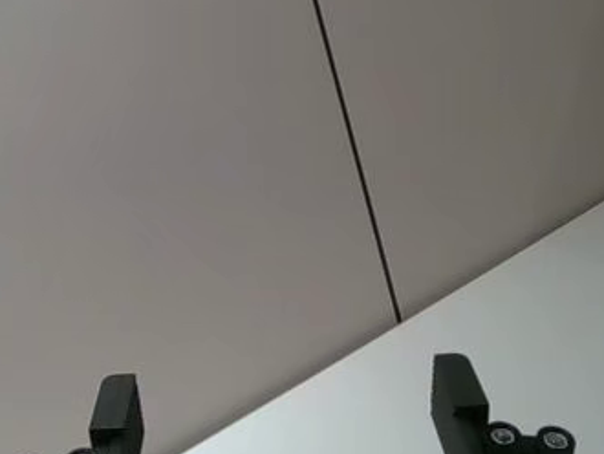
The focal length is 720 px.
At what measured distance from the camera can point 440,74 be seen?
1.943 ft

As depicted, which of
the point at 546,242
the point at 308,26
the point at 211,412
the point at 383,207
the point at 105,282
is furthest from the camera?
the point at 546,242

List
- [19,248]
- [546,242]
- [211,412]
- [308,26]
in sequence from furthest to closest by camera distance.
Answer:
[546,242] → [211,412] → [308,26] → [19,248]

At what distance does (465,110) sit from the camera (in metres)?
0.61

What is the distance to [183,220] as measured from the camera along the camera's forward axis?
1.667ft

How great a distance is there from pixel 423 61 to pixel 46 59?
0.30 meters

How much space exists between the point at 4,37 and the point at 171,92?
0.373 ft

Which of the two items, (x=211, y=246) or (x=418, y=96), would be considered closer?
(x=211, y=246)

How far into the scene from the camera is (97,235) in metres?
0.48

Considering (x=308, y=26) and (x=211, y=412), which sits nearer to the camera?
(x=308, y=26)

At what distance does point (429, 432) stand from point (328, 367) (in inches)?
4.83

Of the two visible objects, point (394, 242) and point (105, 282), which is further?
point (394, 242)

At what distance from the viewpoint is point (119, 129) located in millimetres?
468

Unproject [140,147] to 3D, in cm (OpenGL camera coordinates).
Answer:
(-11.0, 5.4, -47.9)

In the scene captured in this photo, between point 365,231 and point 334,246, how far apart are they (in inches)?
1.21

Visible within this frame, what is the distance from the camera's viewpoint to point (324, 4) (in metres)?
0.52

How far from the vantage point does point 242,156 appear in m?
0.52

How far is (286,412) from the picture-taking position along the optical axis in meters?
0.55

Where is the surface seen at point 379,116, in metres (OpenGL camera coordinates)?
(0.061, 0.088, -0.572)

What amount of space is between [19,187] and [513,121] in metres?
0.42

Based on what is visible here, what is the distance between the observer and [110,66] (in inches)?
17.91

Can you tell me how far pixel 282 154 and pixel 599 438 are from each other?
0.27 meters

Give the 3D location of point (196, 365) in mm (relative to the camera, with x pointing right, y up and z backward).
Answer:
(-78, -101, -541)
